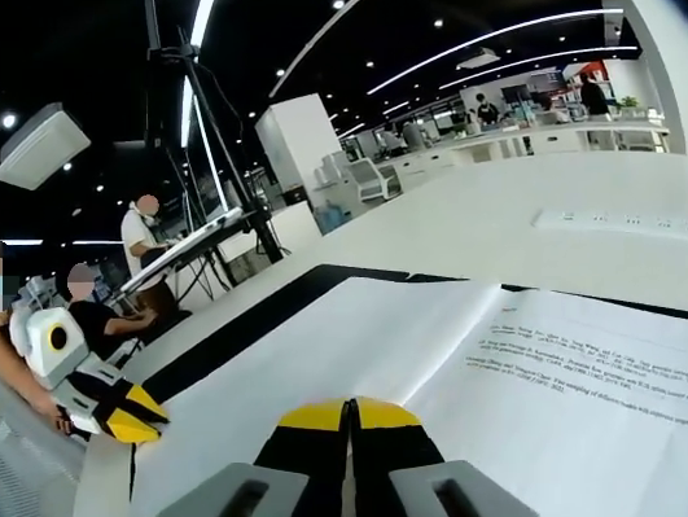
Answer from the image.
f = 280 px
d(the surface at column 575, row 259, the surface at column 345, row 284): 23.5 cm
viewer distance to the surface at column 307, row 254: 50.9 cm
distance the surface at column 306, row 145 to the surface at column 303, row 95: 119.3 cm
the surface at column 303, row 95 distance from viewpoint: 440.9 cm
